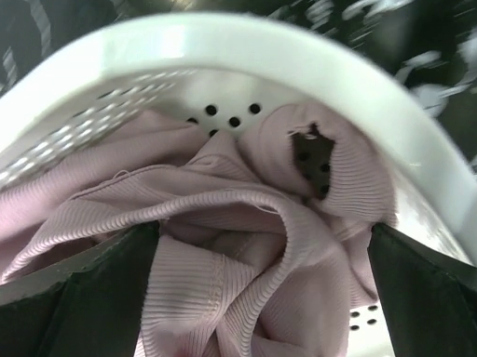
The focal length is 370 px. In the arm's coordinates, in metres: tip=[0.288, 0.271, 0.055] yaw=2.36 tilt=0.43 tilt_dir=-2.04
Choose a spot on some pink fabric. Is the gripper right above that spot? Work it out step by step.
Pink fabric: at (259, 277)
Spot straight below the gripper: (262, 231)
Error right in the image ≈ 0.001 m
Error up in the image ≈ -0.010 m
Image right, in the arm's axes = (cos(yaw), sin(yaw)) = (cos(2.36), sin(2.36)) = (-0.710, 0.704)
Image up, in the arm's axes = (-sin(yaw), cos(yaw)) = (-0.704, -0.710)
Move = error right × image right + error up × image up = 0.001 × (-0.710, 0.704) + (-0.010) × (-0.704, -0.710) = (0.006, 0.008) m
Goal = tip + move = (0.288, 0.271) + (0.006, 0.008) = (0.294, 0.279) m
Distance to move = √(0.006² + 0.008²) = 0.010 m
Lined up (within 0.02 m)? 0.010 < 0.02, so yes
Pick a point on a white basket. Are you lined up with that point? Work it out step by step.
White basket: at (184, 78)
Spot straight below the gripper: (262, 231)
Error right in the image ≈ -0.037 m
Error up in the image ≈ 0.055 m
Image right, in the arm's axes = (cos(yaw), sin(yaw)) = (cos(2.36), sin(2.36)) = (-0.710, 0.704)
Image up, in the arm's axes = (-sin(yaw), cos(yaw)) = (-0.704, -0.710)
Move = error right × image right + error up × image up = -0.037 × (-0.710, 0.704) + 0.055 × (-0.704, -0.710) = (-0.012, -0.065) m
Goal = tip + move = (0.288, 0.271) + (-0.012, -0.065) = (0.276, 0.206) m
Distance to move = √((-0.012)² + (-0.065)²) = 0.066 m
Lined up (within 0.02 m)? 0.066 ≥ 0.02, so no
